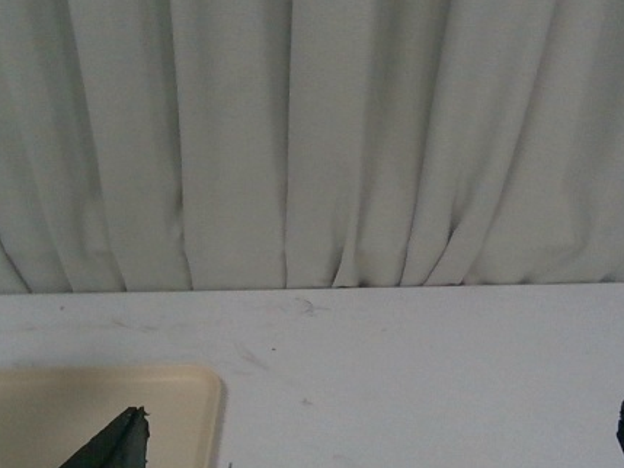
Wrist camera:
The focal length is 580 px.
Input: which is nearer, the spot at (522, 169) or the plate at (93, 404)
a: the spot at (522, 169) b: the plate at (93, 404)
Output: b: the plate at (93, 404)
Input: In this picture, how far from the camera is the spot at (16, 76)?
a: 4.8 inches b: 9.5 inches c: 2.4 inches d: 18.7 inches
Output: d: 18.7 inches
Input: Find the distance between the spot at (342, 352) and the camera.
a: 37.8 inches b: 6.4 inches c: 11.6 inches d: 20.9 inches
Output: d: 20.9 inches
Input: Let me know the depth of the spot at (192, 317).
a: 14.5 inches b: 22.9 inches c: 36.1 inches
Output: b: 22.9 inches
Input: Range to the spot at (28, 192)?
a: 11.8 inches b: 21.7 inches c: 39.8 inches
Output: b: 21.7 inches
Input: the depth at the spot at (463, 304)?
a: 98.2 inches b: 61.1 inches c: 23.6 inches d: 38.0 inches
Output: c: 23.6 inches
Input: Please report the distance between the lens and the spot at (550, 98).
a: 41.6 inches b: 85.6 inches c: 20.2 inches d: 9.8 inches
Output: c: 20.2 inches
